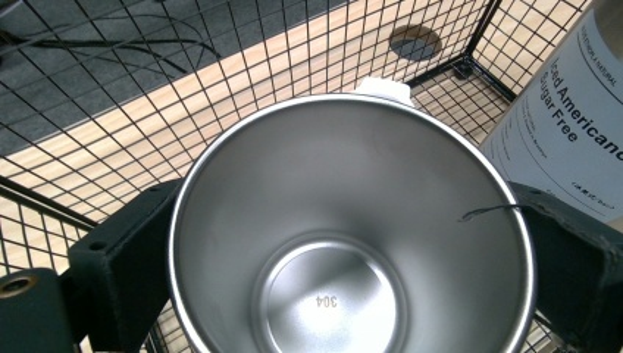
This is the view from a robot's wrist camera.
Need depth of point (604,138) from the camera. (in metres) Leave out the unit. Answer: 0.100
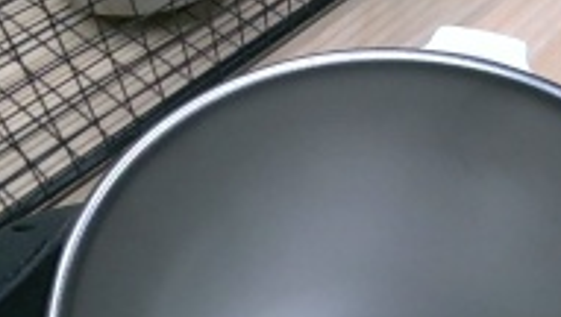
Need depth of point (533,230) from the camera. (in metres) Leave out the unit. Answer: 0.102
